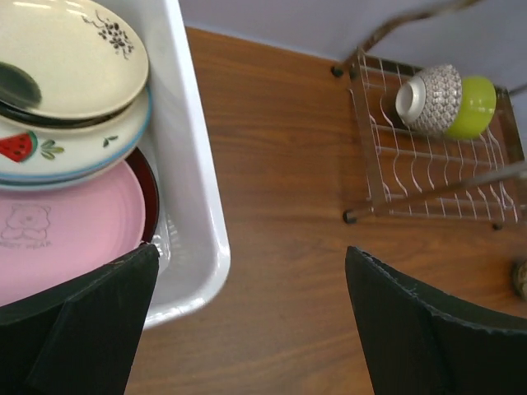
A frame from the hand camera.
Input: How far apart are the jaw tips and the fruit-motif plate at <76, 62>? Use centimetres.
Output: 28.3 cm
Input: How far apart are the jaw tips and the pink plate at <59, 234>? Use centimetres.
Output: 24.0 cm
